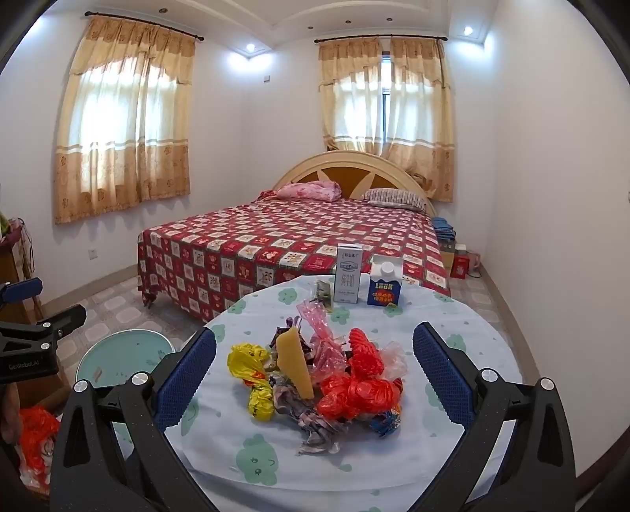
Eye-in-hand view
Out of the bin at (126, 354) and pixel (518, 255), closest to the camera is the bin at (126, 354).
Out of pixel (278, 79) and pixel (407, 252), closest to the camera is pixel (407, 252).
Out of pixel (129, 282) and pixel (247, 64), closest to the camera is pixel (129, 282).
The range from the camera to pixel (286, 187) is 2.52 m.
